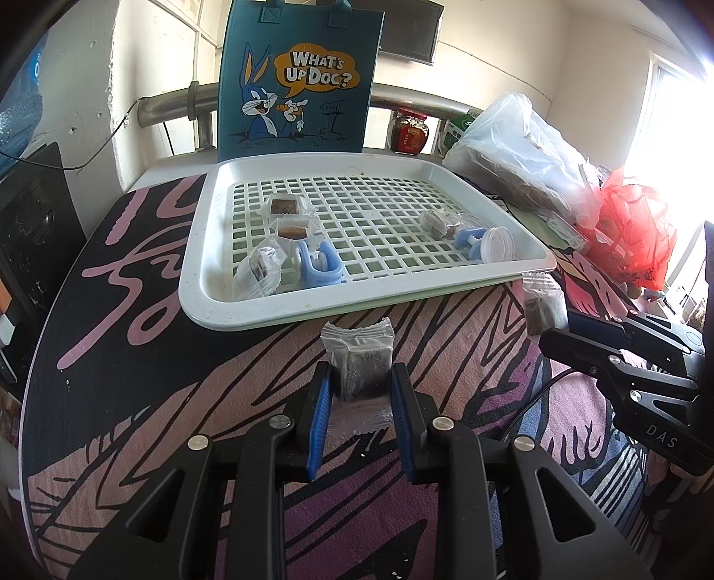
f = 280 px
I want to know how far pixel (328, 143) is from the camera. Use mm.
422 mm.

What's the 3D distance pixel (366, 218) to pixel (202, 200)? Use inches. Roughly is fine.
6 in.

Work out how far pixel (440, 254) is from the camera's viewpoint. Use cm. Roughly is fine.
23 cm.

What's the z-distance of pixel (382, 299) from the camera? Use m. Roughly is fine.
0.15 m.

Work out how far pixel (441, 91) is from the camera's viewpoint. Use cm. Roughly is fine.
138 cm.

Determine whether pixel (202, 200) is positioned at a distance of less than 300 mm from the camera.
Yes.

